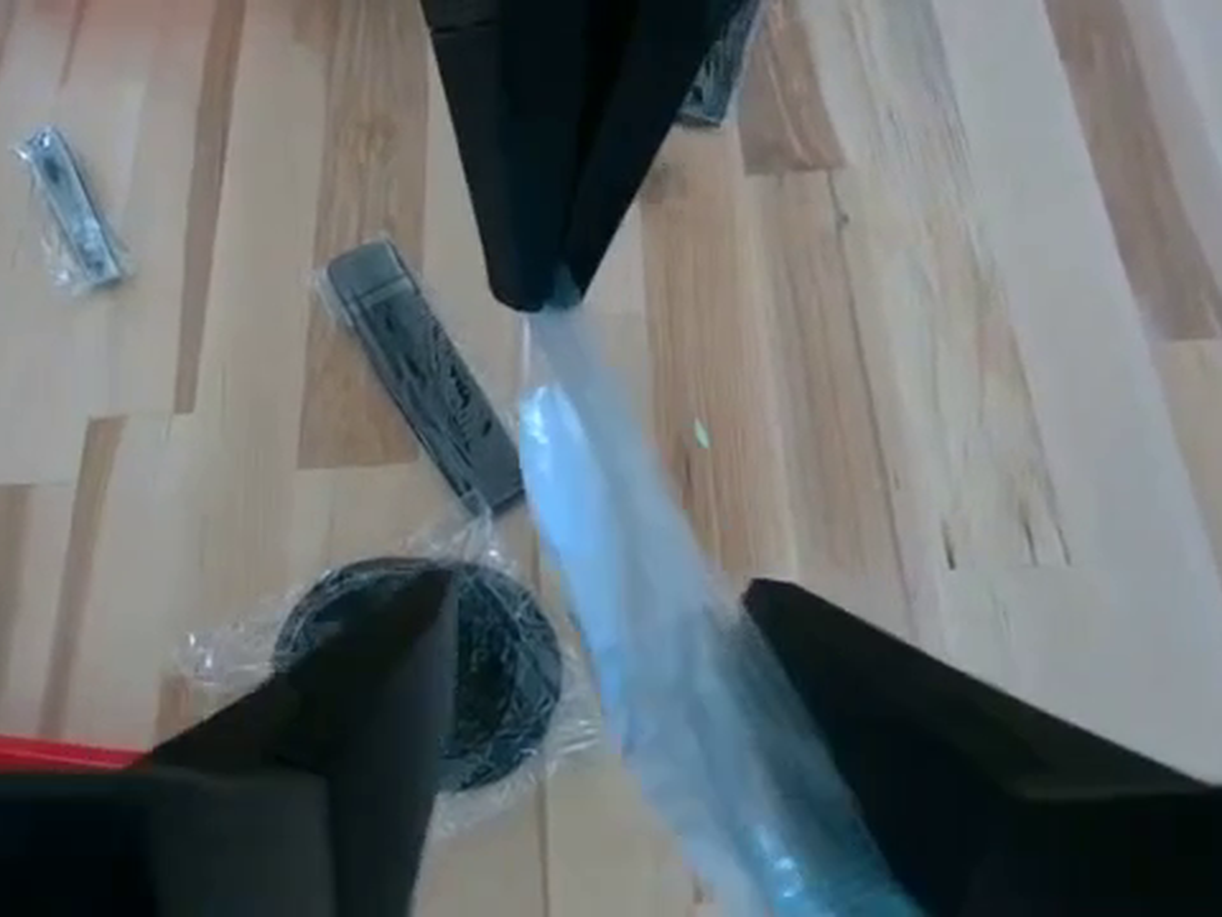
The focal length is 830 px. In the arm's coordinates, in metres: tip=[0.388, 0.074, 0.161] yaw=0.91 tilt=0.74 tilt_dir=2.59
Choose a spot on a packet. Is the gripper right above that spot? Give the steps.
Packet: at (599, 536)
Going straight down, the gripper lands at: (601, 602)
Error right in the picture ≈ 0.000 m
Error up in the picture ≈ 0.008 m
Picture right, in the arm's axes = (cos(yaw), sin(yaw)) = (cos(0.91), sin(0.91)) = (0.614, 0.790)
Picture up, in the arm's axes = (-sin(yaw), cos(yaw)) = (-0.790, 0.614)
Move = error right × picture right + error up × picture up = 0.000 × (0.614, 0.790) + 0.008 × (-0.790, 0.614) = (-0.006, 0.005) m
New position = tip + move = (0.388, 0.074) + (-0.006, 0.005) = (0.382, 0.079) m
Length of the move = √((-0.006)² + 0.005²) = 0.008 m
Lined up (within 0.02 m)? 0.008 < 0.02, so yes
